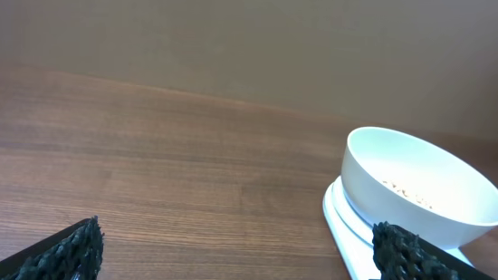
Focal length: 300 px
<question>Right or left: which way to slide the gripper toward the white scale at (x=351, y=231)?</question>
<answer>Right</answer>
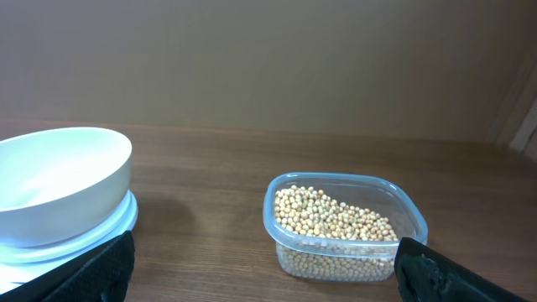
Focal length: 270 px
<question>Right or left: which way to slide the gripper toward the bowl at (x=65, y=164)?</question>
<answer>Left</answer>
